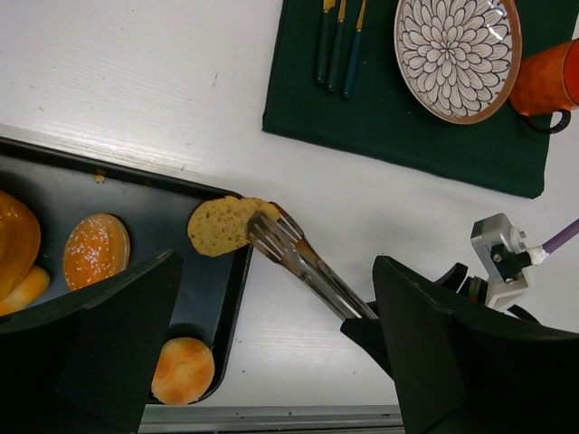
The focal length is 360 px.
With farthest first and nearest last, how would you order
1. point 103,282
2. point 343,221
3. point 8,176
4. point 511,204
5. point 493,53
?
point 511,204 → point 493,53 → point 343,221 → point 8,176 → point 103,282

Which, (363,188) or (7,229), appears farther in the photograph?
(363,188)

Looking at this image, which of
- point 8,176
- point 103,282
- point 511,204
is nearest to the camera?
point 103,282

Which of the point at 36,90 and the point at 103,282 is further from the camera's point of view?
the point at 36,90

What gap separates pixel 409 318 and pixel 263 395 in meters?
0.392

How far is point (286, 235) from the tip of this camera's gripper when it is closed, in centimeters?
21.4

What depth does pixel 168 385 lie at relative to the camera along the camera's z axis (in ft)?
1.181

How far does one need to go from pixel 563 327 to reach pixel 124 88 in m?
0.776

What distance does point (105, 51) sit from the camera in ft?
1.144

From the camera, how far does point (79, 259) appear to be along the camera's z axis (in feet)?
1.048

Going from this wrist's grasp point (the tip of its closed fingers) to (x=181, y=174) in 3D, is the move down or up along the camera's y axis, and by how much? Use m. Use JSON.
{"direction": "up", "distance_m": 0.066}

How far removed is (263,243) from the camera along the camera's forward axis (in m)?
0.371

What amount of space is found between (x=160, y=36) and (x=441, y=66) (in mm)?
351

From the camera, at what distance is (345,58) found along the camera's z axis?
427mm

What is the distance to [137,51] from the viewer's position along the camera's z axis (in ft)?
1.175

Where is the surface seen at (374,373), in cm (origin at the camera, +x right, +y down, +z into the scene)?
(11.9, 21.6, 49.8)

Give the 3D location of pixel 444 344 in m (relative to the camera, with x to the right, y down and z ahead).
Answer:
(0.038, 0.030, 0.085)

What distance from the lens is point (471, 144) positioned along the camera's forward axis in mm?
503

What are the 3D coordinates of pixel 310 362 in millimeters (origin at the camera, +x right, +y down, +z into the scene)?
(28, 185, 462)

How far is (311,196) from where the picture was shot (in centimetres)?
43.9

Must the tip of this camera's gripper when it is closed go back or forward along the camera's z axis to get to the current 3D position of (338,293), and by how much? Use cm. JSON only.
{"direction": "forward", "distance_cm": 20.4}

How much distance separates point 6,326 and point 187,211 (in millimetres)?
330

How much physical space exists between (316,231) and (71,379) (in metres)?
0.380

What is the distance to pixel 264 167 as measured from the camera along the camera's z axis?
41.5 centimetres

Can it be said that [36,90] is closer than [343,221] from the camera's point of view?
Yes

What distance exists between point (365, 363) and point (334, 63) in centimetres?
39.4

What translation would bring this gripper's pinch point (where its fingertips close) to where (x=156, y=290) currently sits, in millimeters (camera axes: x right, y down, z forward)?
(-40, 8, -28)
